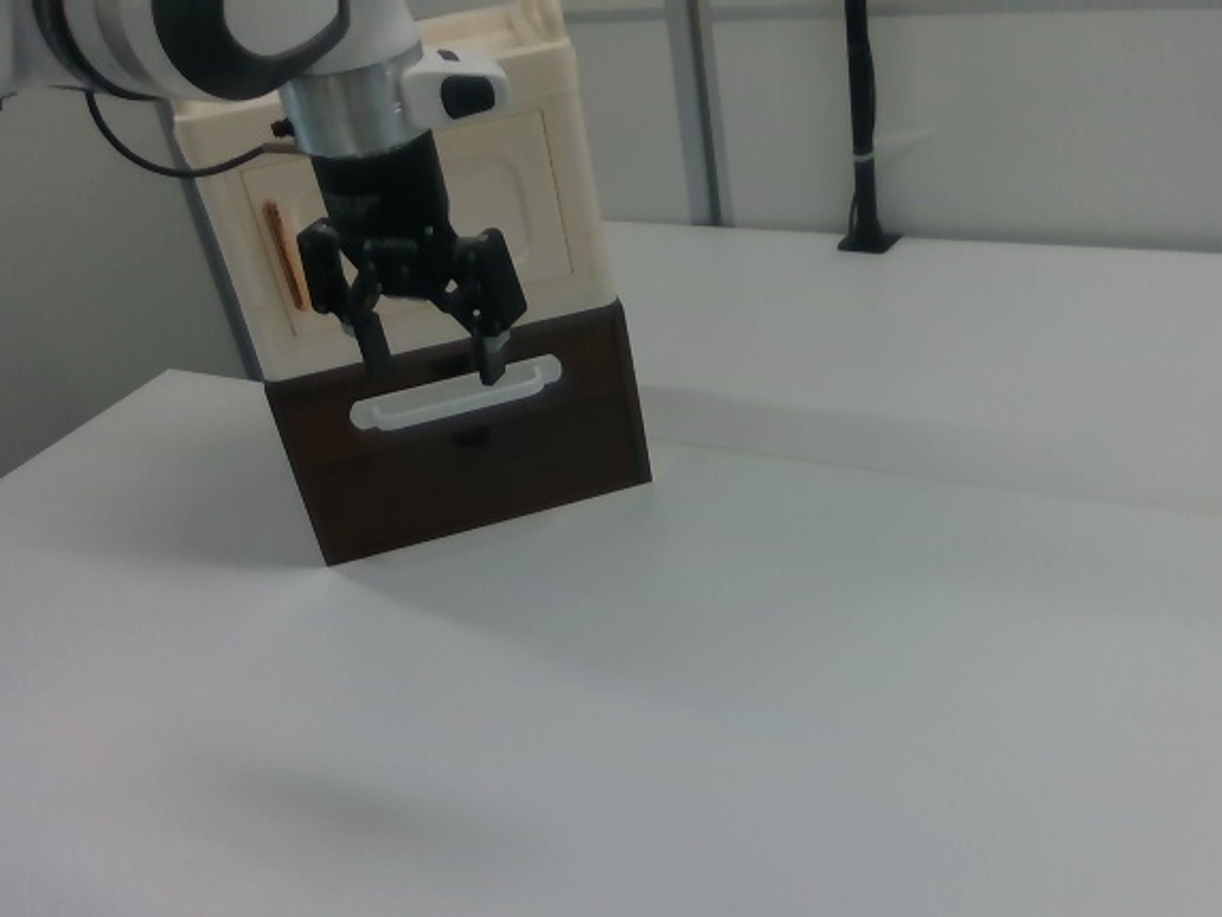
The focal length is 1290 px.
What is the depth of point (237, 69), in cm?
65.1
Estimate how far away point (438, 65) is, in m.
0.758
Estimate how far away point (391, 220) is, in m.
0.785
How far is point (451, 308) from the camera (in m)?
0.827
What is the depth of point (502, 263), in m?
0.817
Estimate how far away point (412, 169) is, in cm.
77.7
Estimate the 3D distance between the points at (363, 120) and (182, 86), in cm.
11.2
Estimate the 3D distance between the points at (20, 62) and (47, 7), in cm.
3.4
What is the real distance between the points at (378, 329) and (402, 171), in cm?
15.0
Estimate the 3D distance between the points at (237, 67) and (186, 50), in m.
0.025
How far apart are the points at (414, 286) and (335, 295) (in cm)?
8.5
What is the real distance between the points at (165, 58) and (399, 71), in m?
0.142
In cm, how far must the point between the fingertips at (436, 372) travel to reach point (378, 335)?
4.9
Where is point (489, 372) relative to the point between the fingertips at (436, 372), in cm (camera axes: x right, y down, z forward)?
4.1, 0.3, -3.0
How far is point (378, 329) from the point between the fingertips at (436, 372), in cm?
5.1
